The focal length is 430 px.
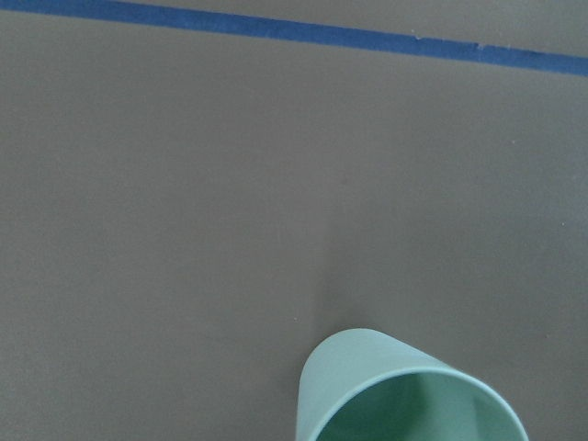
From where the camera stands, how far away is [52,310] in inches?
8.05

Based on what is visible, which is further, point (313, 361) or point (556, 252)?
point (556, 252)

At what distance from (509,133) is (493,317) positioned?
0.312 ft

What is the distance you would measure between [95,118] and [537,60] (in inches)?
8.85

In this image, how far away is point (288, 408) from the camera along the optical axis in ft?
0.70

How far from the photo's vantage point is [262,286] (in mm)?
211

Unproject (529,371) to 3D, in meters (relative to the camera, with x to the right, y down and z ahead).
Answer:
(0.123, 0.078, 0.222)

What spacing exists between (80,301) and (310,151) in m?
0.13

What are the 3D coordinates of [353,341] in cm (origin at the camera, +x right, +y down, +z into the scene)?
(2.7, 5.5, 19.8)

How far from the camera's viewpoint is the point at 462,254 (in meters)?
0.22

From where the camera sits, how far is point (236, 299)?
0.691 feet

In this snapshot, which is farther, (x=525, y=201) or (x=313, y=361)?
(x=525, y=201)

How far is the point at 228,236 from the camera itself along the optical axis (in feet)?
0.69

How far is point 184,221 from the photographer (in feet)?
0.68

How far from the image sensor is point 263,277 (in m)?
0.21

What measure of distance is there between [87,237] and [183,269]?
4.8 cm

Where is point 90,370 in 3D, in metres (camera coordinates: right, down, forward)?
(-0.099, 0.072, 0.206)

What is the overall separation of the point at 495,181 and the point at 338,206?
0.08m

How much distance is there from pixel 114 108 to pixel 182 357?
12.5 cm

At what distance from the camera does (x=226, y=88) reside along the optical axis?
0.21m
